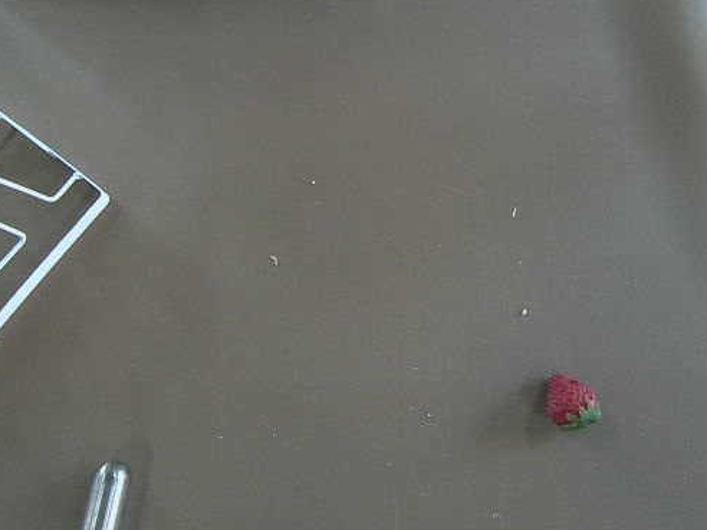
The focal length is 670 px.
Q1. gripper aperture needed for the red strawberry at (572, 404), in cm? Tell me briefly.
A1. Approximately 3.0 centimetres.

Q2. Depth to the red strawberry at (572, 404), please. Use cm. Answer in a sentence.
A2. The depth is 42.3 centimetres.

